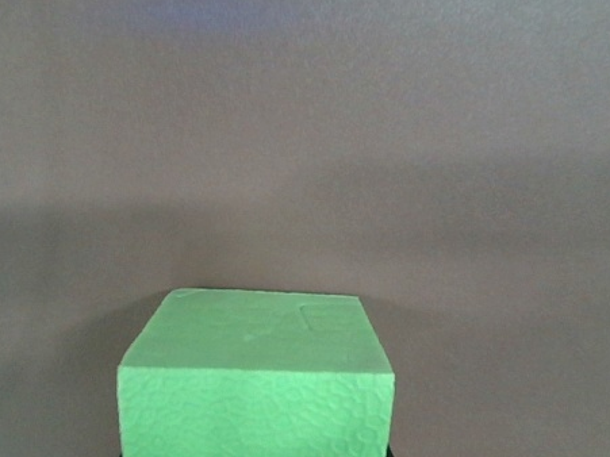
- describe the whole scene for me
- A light green block with a bumpy front face sits at the bottom of the frame, partly cut off by the edge. Behind it is a plain grayish-brown surface with soft shadows and a faint bluish patch near the top. Nothing else is clearly visible.
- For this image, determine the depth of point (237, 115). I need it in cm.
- 15.5 cm
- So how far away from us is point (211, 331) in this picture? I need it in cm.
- 13.6 cm
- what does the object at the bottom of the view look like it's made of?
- It looks like foam or soft plastic, though it's hard to be certain.
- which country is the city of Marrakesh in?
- Morocco
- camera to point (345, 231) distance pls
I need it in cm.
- 16.8 cm
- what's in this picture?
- A green block with a dimpled front against a plain grayish-brown surface.
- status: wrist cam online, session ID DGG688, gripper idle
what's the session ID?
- DGG688
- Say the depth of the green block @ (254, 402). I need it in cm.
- 11.6 cm
